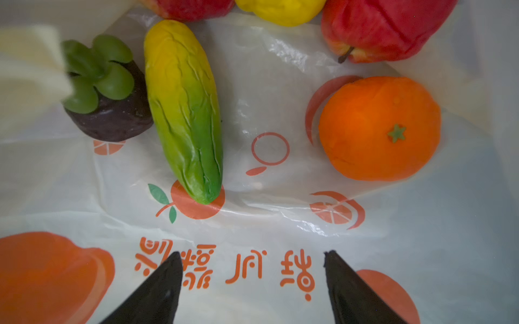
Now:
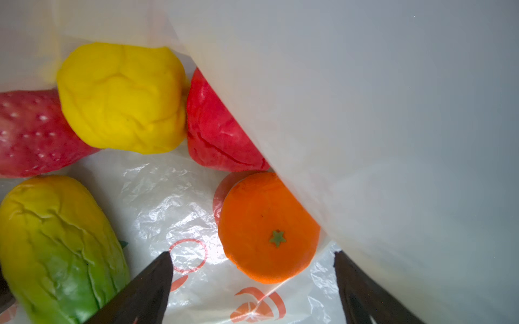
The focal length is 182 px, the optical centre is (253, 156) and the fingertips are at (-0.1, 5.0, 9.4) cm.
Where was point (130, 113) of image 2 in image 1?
out of view
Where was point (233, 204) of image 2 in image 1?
[355, 91]
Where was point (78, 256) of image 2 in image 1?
[208, 98]
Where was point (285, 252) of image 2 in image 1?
[400, 149]
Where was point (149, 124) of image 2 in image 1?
out of view
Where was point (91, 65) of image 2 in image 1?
out of view
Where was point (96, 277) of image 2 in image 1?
[215, 125]
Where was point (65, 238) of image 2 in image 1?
[202, 77]
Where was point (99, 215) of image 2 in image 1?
[214, 78]
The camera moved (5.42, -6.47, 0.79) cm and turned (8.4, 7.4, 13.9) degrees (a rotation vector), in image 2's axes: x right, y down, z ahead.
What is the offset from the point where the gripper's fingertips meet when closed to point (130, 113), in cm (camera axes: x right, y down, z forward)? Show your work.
In image 1: out of view, so can't triangulate
Depth by eye ≈ 9.3 cm
Right of the camera ≈ -6.3 cm
Down from the camera ≈ -2.0 cm
Offset = (right, down, depth) - fingertips = (-6.3, -2.0, 9.3) - (-0.1, 5.0, 9.4) = (-6.2, -7.0, -0.1) cm
Between the fingers? no
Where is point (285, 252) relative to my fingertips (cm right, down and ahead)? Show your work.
In image 1: (400, 149)
Lens distortion: small
Without the rotation = (400, 149) rotated by (-8.4, -7.4, -13.9) degrees = (362, 146)
Shift in y = 146 - 252 = -106 px
Pixels from centre = 146 - 156 = -10 px
Depth = (focal length * move down - pixels from centre * move ahead) / shift = (182 * (-6.47) - (-10) * 0.79) / (-106) = (-1177.54 - (-7.9)) / (-106) = -1169.64 / (-106) = 11.0 cm
Right of the camera ≈ 1.9 cm
Down from the camera ≈ 5.4 cm
Offset = (right, down, depth) - fingertips = (1.9, 5.4, 11.0) - (-0.1, 5.0, 9.4) = (2.0, 0.4, 1.6) cm
Between the fingers? maybe
